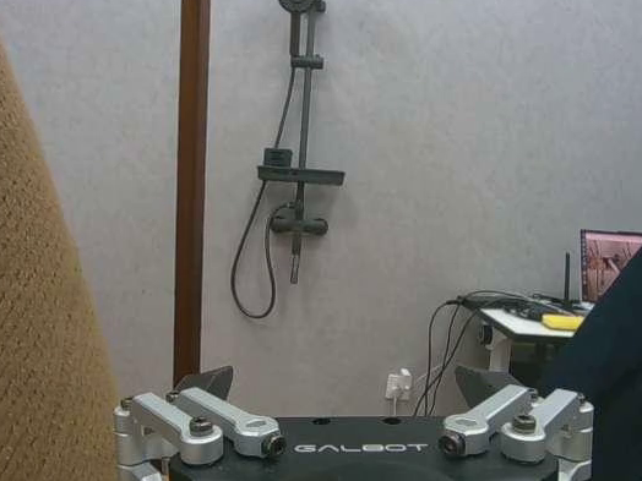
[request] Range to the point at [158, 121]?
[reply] 166 centimeters
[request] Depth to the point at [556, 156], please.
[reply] 168 centimeters
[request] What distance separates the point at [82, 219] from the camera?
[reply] 167 centimeters
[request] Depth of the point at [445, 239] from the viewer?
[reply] 169 centimeters
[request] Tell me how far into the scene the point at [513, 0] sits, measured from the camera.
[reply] 164 centimeters
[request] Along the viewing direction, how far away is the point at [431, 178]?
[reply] 168 centimeters
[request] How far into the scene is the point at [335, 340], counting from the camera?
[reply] 171 centimeters
